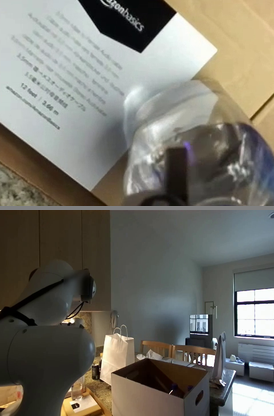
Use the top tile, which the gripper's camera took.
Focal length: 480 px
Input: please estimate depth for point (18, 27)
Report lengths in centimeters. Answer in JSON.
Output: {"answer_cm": 30.7}
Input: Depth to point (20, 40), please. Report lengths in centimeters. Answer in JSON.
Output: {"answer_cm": 30.9}
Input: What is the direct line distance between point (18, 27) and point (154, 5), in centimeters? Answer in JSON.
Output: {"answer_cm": 8.4}
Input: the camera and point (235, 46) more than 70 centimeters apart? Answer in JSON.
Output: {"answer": false}
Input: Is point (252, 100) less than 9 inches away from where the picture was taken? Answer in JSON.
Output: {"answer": false}
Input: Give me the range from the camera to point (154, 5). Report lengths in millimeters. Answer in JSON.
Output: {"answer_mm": 301}
